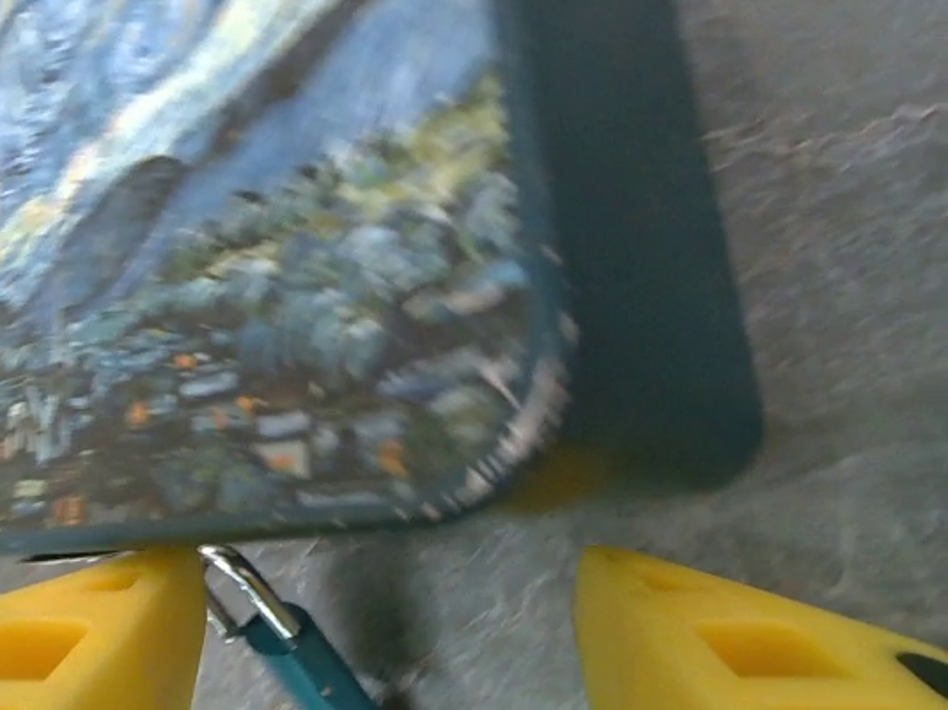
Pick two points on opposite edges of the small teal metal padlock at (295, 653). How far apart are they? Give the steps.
Physical span ≈ 1.0 cm
Edge pixels: (276, 673), (320, 630)
Span in the image = sqrt((320 - 276)^2 + (673 - 630)^2) = 62 px
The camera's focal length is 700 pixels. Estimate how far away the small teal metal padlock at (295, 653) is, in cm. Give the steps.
Distance from the camera = focal length * physical span / span in the image = 700 * 1.0 / 62 = 11.3 cm
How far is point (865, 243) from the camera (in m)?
0.10
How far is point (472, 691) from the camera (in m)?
0.13
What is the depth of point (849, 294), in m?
0.10
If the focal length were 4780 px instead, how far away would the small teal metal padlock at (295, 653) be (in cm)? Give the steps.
Distance from the camera = focal length * physical span / span in the image = 4780 * 1.0 / 62 = 77.1 cm
